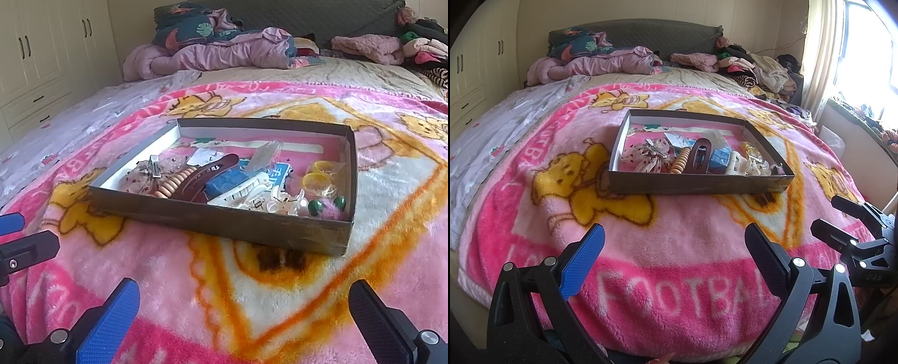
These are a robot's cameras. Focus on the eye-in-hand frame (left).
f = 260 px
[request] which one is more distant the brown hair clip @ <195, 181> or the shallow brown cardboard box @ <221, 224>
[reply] The brown hair clip.
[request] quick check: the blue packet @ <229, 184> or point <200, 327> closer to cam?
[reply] Point <200, 327>.
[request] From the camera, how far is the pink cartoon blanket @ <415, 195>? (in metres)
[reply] 0.244 metres.
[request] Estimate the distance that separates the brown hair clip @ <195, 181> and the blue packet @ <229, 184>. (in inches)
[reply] 1.8 inches.
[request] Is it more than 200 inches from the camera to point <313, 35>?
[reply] No.
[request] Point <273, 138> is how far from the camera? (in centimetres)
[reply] 40.6 centimetres.
